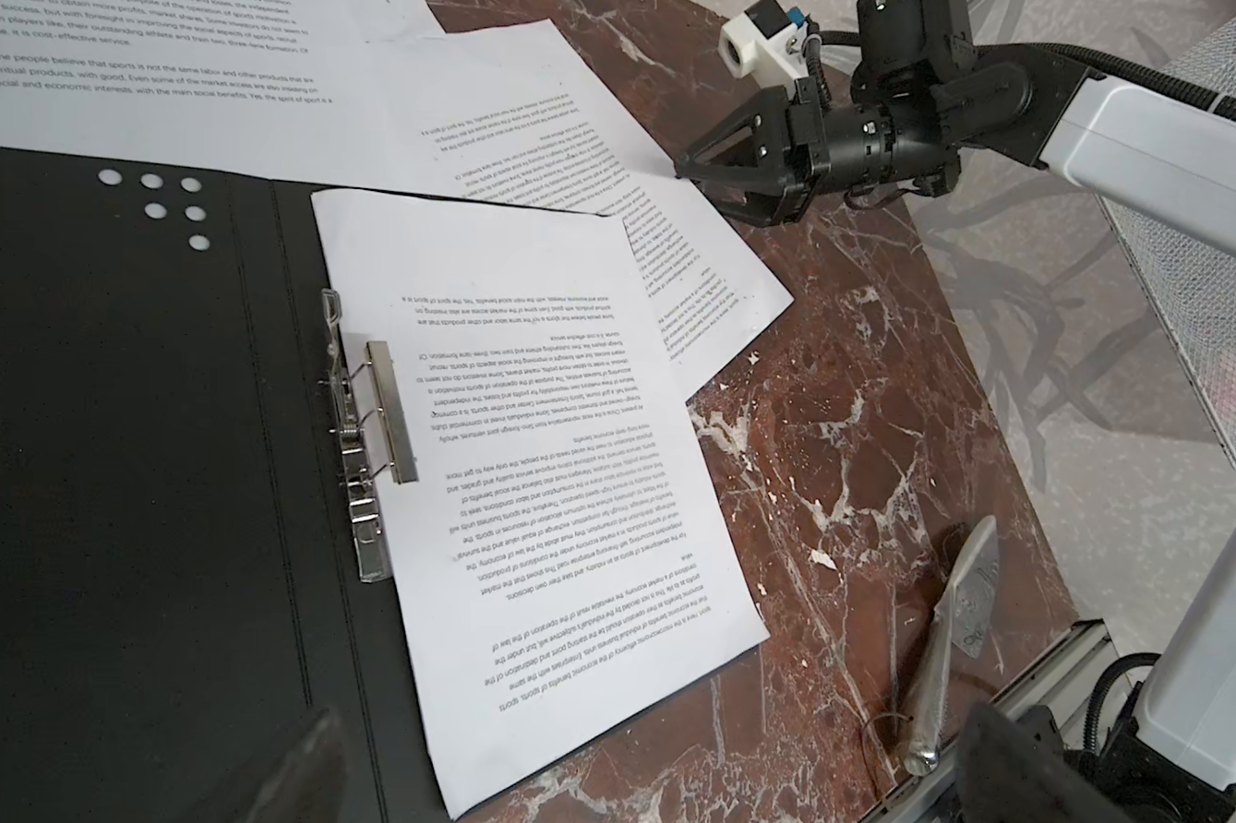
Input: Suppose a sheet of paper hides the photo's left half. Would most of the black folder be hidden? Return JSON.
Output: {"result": "yes"}
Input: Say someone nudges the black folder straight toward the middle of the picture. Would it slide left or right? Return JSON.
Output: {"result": "right"}
